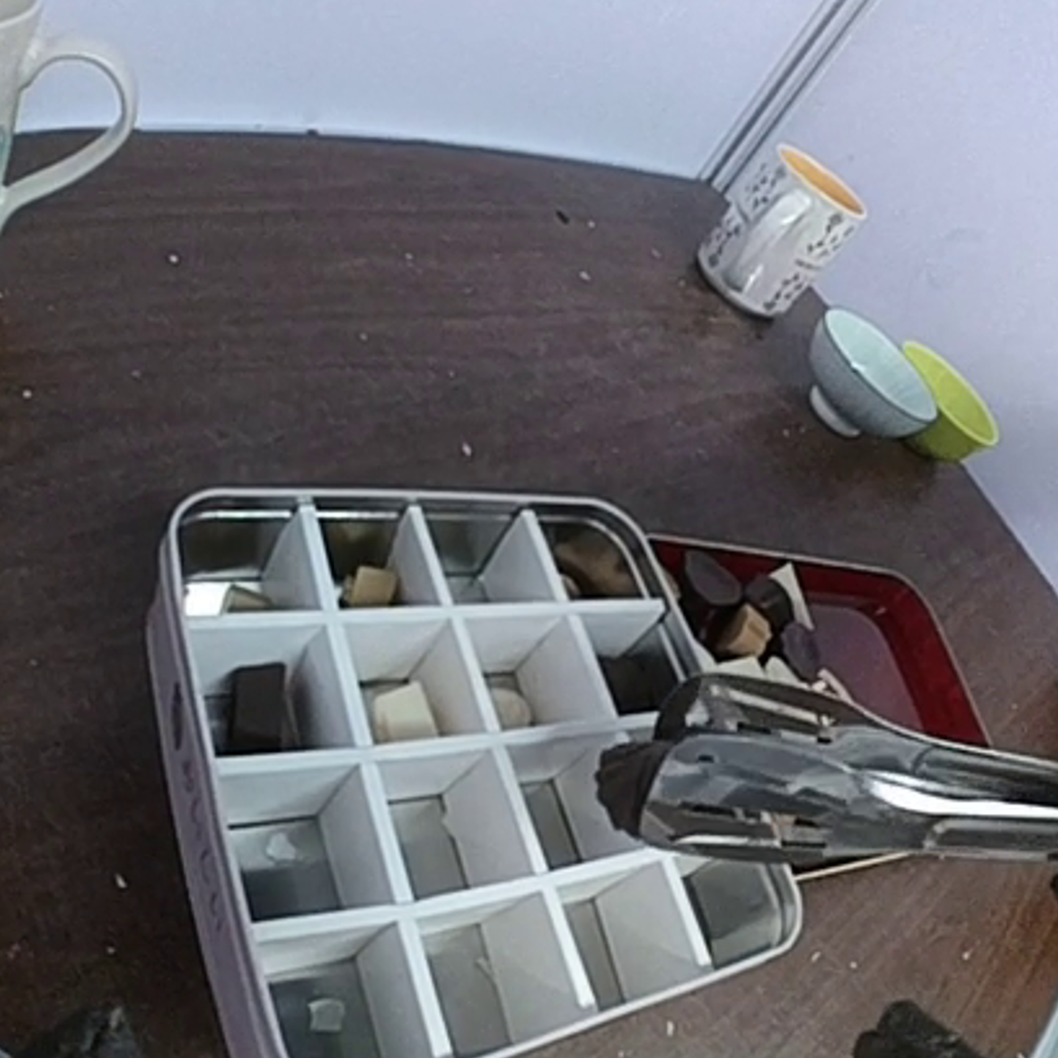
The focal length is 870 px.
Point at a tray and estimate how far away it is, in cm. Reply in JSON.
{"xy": [422, 909], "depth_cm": 22.3}
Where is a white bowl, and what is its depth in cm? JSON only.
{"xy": [870, 391], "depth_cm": 53.9}
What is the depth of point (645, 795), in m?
0.212
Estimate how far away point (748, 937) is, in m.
0.282
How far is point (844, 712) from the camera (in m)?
0.216
